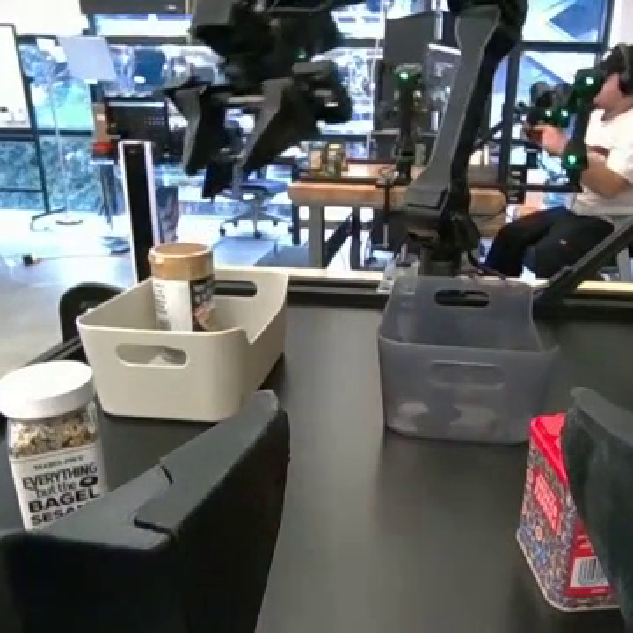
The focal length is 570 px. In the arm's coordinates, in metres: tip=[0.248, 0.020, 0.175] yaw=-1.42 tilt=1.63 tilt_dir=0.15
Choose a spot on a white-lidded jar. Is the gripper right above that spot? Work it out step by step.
White-lidded jar: at (46, 392)
Where the gripper would land: below the picture
Offset right in the picture ~ -0.197 m
Offset up in the picture ~ 0.203 m
Picture right, in the arm's axes = (cos(yaw), sin(yaw)) = (cos(-1.42), sin(-1.42)) = (0.150, -0.989)
Picture up, in the arm's axes = (-sin(yaw), cos(yaw)) = (0.989, 0.150)
Move = offset right * picture right + offset up * picture up = -0.197 * (0.150, -0.989) + 0.203 * (0.989, 0.150) = (0.171, 0.225) m
New position = tip + move = (0.248, 0.020) + (0.171, 0.225) = (0.419, 0.245) m
Distance to move = sqrt(0.171**2 + 0.225**2) = 0.283 m
Lined up (within 0.02 m)? 0.283 >= 0.02, so no
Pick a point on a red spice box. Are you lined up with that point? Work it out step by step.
Red spice box: at (554, 544)
Where the gripper would land: below the picture
Offset right in the picture ~ 0.096 m
Offset up in the picture ~ 0.174 m
Picture right, in the arm's axes = (cos(yaw), sin(yaw)) = (cos(-1.42), sin(-1.42)) = (0.150, -0.989)
Picture up, in the arm's axes = (-sin(yaw), cos(yaw)) = (0.989, 0.150)
Move = offset right * picture right + offset up * picture up = 0.096 * (0.150, -0.989) + 0.174 * (0.989, 0.150) = (0.186, -0.069) m
New position = tip + move = (0.248, 0.020) + (0.186, -0.069) = (0.434, -0.049) m
Distance to move = sqrt(0.186**2 + (-0.069)**2) = 0.198 m
Lined up (within 0.02 m)? 0.198 >= 0.02, so no
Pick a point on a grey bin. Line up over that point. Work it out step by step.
Grey bin: at (468, 363)
Where the gripper would land: below the picture
Offset right in the picture ~ 0.070 m
Offset up in the picture ~ 0.332 m
Picture right, in the arm's axes = (cos(yaw), sin(yaw)) = (cos(-1.42), sin(-1.42)) = (0.150, -0.989)
Picture up, in the arm's axes = (-sin(yaw), cos(yaw)) = (0.989, 0.150)
Move = offset right * picture right + offset up * picture up = 0.070 * (0.150, -0.989) + 0.332 * (0.989, 0.150) = (0.339, -0.019) m
New position = tip + move = (0.248, 0.020) + (0.339, -0.019) = (0.587, 0.001) m
Distance to move = sqrt(0.339**2 + (-0.019)**2) = 0.340 m
Lined up to begin with (within 0.02 m)? 0.340 >= 0.02, so no
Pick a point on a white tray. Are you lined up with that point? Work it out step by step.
White tray: at (173, 375)
Where the gripper would land: below the picture
Offset right in the picture ~ -0.178 m
Offset up in the picture ~ 0.354 m
Picture right, in the arm's axes = (cos(yaw), sin(yaw)) = (cos(-1.42), sin(-1.42)) = (0.150, -0.989)
Picture up, in the arm's axes = (-sin(yaw), cos(yaw)) = (0.989, 0.150)
Move = offset right * picture right + offset up * picture up = -0.178 * (0.150, -0.989) + 0.354 * (0.989, 0.150) = (0.323, 0.229) m
New position = tip + move = (0.248, 0.020) + (0.323, 0.229) = (0.571, 0.249) m
Distance to move = sqrt(0.323**2 + 0.229**2) = 0.396 m
Lined up (within 0.02 m)? 0.396 >= 0.02, so no
